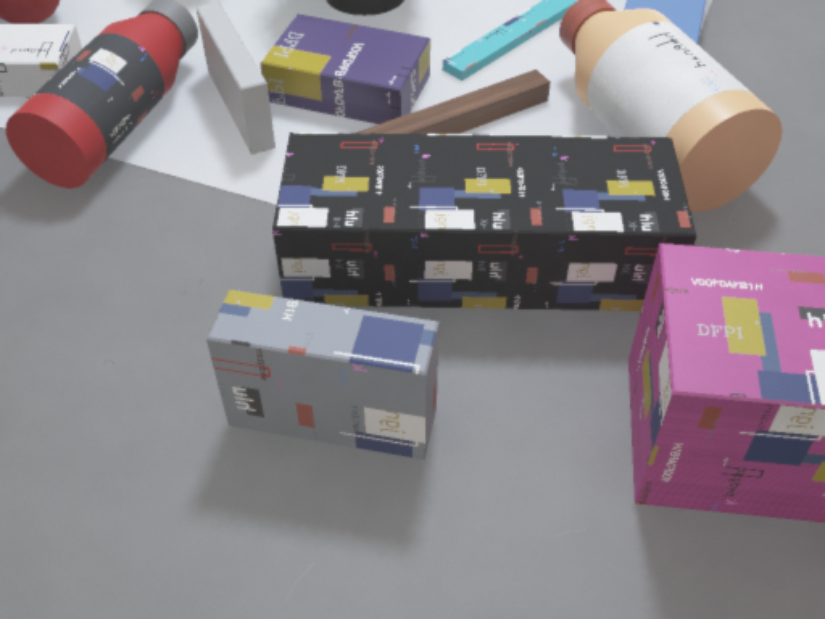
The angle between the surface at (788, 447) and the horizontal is 90 degrees.
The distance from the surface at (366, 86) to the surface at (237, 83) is 63 mm.
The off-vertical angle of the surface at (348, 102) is 0 degrees.
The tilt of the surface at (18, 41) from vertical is 90 degrees.
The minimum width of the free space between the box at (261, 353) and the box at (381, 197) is 38 mm.
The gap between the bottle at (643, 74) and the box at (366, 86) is 66 mm.
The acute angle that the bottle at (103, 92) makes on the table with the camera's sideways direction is 70 degrees.
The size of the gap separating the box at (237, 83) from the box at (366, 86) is 7 mm.
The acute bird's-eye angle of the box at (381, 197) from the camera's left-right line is 1 degree.
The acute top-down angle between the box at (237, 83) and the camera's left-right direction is 66 degrees.
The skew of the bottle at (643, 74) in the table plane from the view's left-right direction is 67 degrees.
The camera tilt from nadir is 42 degrees.
